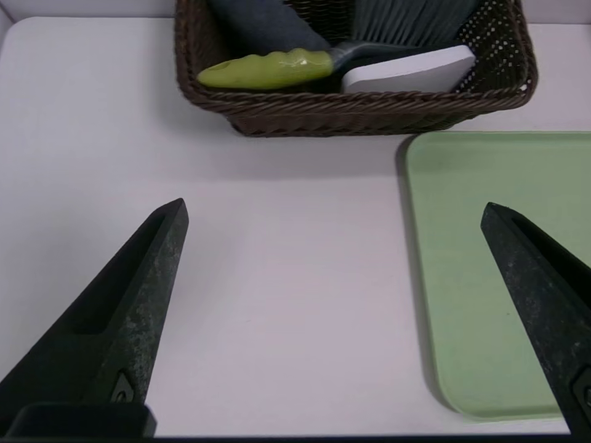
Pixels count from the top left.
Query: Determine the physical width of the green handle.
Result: about 0.027 m
